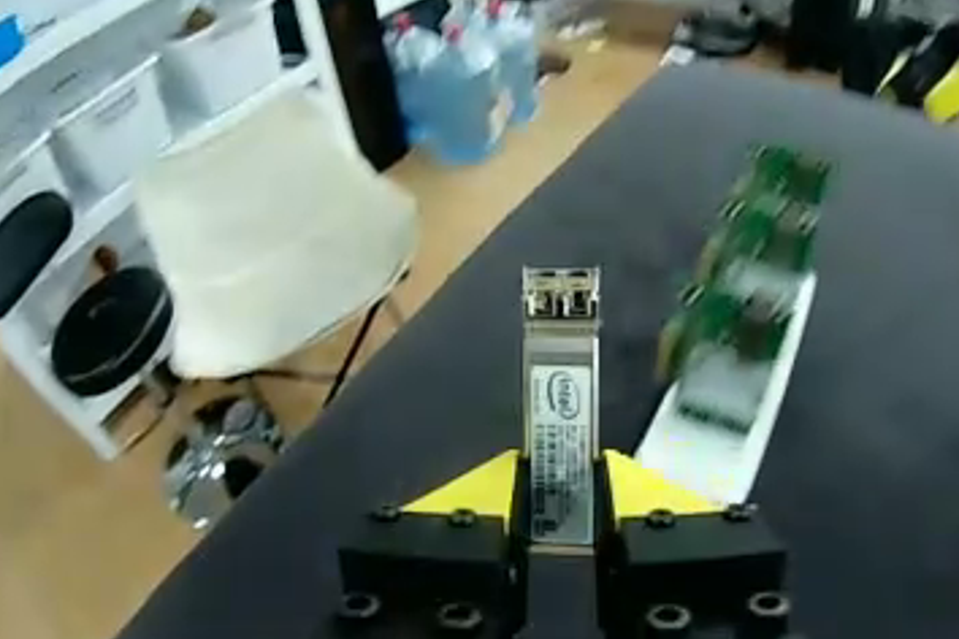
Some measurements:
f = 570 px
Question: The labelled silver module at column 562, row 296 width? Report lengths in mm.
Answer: 14 mm

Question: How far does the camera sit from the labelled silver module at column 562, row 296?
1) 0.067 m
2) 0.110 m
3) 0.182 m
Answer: 2

